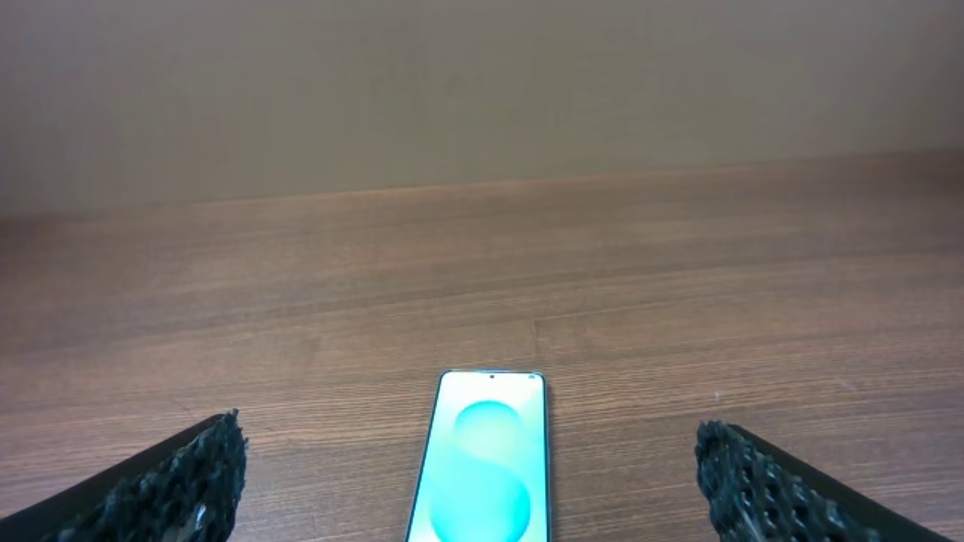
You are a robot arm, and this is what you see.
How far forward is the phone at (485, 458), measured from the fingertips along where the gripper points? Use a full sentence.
Depth-wise, along the approach, the phone at (485, 458) lies in front of the fingers by 12.9 cm.
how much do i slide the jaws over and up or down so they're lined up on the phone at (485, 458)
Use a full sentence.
To face the phone at (485, 458) head-on, the hand should translate 0.2 cm to the right and 14.2 cm down.
